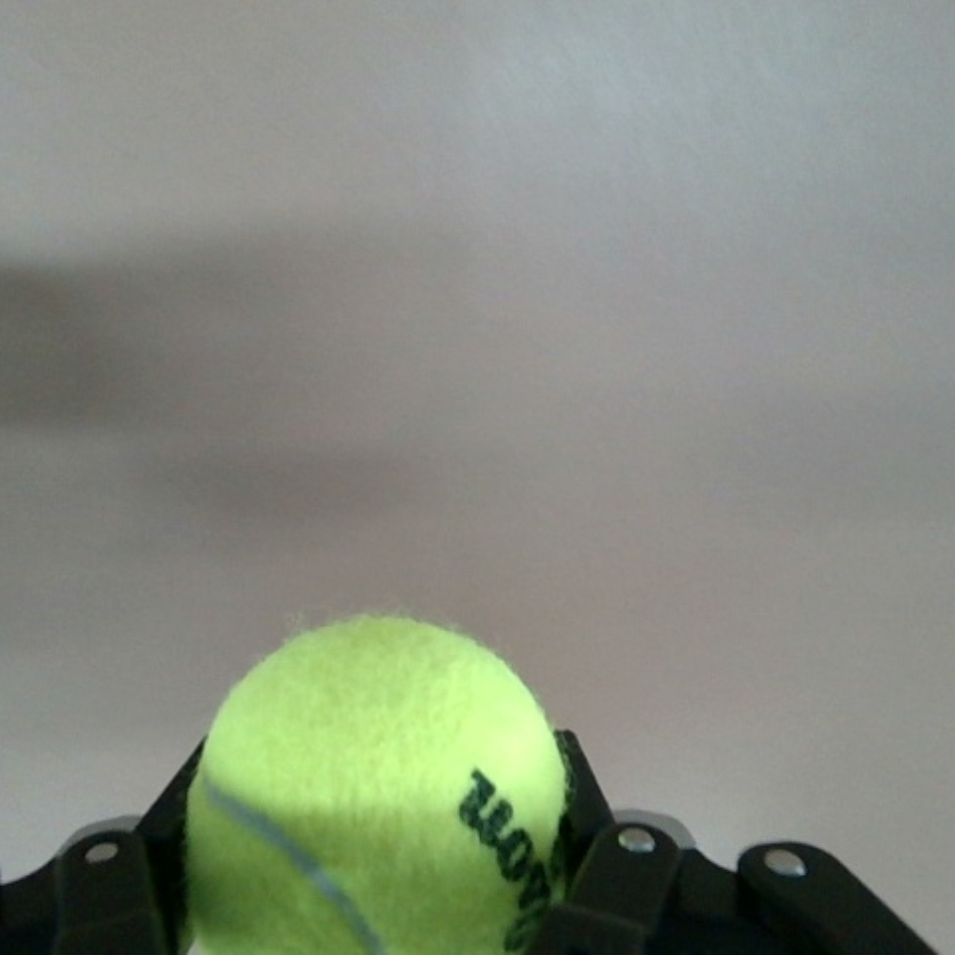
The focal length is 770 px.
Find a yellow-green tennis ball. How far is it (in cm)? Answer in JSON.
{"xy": [381, 786], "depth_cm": 10.9}
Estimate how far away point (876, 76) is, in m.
0.336
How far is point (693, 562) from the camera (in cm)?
42.3
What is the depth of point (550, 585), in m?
0.427
